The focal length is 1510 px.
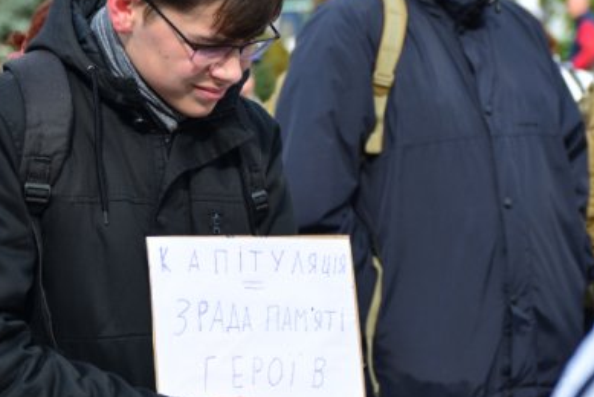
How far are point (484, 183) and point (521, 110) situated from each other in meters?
0.25

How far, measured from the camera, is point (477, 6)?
13.6ft

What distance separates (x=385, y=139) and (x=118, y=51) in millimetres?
1447

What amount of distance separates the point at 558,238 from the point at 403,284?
447 millimetres

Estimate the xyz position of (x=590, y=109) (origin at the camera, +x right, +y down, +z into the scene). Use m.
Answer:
(1.00, -0.30, 5.18)

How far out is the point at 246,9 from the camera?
8.43 feet

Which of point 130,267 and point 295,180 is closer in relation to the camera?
point 130,267

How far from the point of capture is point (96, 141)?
2.57 metres

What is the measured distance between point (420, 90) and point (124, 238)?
1564mm

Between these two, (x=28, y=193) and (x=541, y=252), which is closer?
(x=28, y=193)

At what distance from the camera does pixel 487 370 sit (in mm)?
3892

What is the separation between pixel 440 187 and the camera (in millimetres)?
3924

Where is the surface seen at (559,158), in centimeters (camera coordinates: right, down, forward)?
(71, -11, 415)

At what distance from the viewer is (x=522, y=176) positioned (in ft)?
13.1

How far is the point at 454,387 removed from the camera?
152 inches

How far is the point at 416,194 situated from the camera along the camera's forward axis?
12.9 ft

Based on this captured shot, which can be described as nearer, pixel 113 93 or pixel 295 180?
pixel 113 93

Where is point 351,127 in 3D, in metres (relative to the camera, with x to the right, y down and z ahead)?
(0.14, -0.18, 3.94)

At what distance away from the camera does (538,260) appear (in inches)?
157

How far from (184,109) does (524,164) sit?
1.58 meters

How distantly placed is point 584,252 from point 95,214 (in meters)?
1.97
